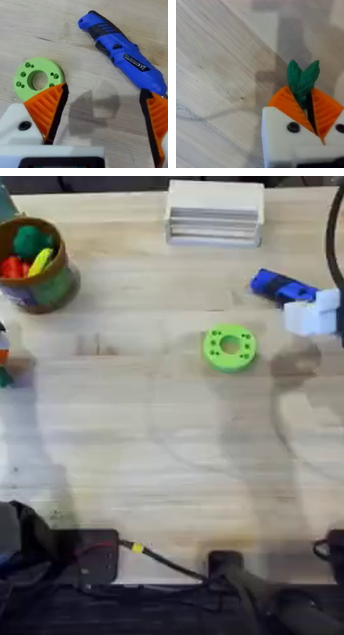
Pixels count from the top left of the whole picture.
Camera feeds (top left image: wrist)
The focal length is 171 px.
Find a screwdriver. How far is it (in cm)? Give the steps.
Position in the image: (122, 49)
Edge pixels: (85, 15), (165, 95)
Size in the image = sqrt((165 - 85)**2 + (95 - 15)**2) = 113 px
True size ~ 20.3 cm
Distance from the camera = focal length * true size / size in the image = 171 * 20.3 / 113 = 30.7 cm
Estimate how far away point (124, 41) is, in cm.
30.0
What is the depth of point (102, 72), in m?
0.330
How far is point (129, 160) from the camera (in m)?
0.305
